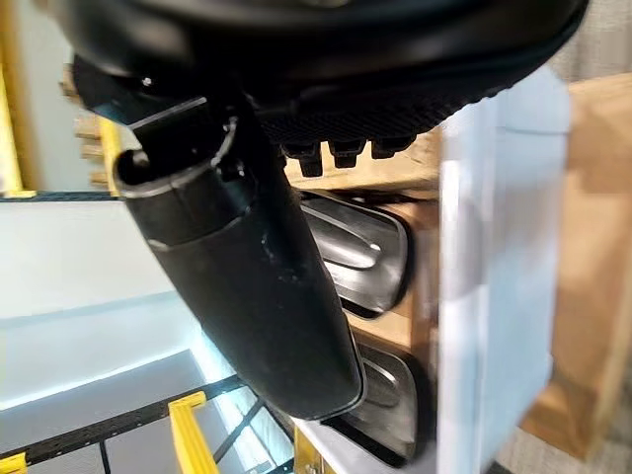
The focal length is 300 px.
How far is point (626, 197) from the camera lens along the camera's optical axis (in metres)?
0.351

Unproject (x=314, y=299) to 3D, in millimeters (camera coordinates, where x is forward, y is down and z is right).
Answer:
(82, 15, 0)

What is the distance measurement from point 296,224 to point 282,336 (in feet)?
0.104

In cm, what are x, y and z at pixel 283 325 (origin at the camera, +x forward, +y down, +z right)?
(8.1, 2.1, -0.9)

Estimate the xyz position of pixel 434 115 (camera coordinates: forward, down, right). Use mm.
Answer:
(69, -30, 27)

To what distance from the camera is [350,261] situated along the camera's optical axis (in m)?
0.391

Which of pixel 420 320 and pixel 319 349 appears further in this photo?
pixel 420 320

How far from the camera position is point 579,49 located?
1.618 feet

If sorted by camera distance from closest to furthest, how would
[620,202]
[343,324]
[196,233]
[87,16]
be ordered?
[87,16] → [196,233] → [343,324] → [620,202]

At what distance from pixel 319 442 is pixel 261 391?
15.23 inches

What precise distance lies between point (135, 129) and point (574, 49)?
0.720m

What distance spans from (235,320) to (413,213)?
0.335m

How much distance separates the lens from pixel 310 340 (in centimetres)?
8.5

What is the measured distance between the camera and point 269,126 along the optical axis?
0.070 metres

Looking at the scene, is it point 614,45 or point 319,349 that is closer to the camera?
point 319,349

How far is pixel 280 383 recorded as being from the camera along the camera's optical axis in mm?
89

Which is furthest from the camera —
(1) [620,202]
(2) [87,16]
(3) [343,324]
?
(1) [620,202]

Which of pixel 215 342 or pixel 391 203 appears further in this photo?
pixel 391 203

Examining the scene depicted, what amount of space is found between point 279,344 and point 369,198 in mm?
342

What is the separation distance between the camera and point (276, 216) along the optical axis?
0.230 feet

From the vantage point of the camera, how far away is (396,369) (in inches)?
15.14

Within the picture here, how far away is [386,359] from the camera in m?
0.393

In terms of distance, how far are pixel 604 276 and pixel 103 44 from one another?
20.69 inches
